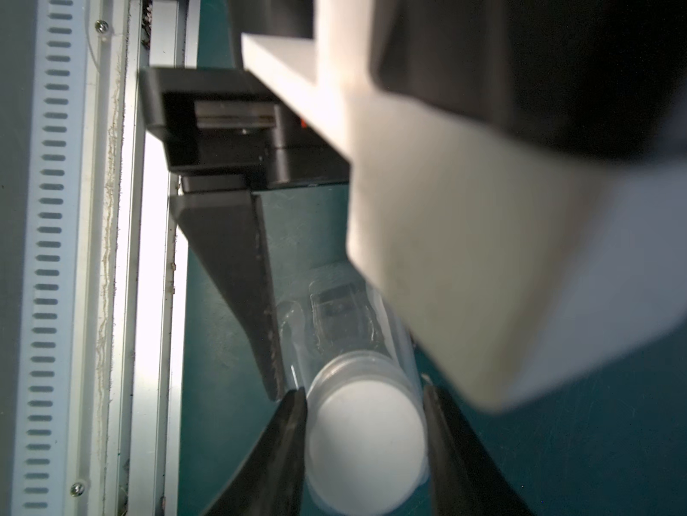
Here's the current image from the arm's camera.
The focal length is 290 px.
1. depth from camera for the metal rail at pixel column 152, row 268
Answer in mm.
255
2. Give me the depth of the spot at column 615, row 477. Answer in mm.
268
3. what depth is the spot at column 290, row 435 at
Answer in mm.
78
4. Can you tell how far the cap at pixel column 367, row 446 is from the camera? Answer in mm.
87
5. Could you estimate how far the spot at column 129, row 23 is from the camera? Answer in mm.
243
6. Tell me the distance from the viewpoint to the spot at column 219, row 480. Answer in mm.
262
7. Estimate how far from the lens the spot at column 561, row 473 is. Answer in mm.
267
